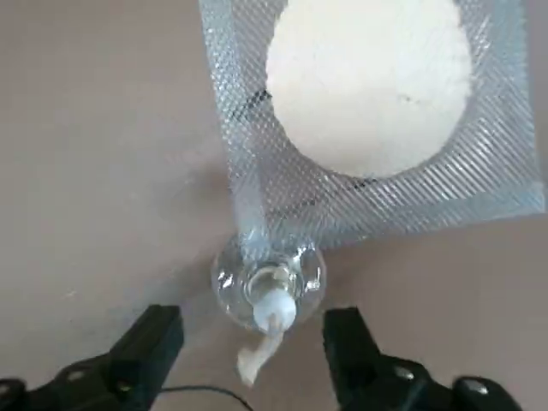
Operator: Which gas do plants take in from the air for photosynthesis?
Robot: Carbon dioxide
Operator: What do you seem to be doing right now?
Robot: I seem to be reaching to grasp the small glass vessel, though I can't be sure.
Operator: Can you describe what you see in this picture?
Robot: Two black gripper fingers are near a small round glass vessel with a white piece and a wick-like strip at its top, next to a clear textured plastic pouch with a round off-white disc, all on a plain brownish-grey surface.
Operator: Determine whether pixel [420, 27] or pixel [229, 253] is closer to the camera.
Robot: pixel [420, 27]
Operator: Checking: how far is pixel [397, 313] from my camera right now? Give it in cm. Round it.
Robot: 28
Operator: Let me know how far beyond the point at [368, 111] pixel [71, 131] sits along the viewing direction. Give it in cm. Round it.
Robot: 12
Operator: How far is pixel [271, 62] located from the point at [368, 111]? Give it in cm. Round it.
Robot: 4
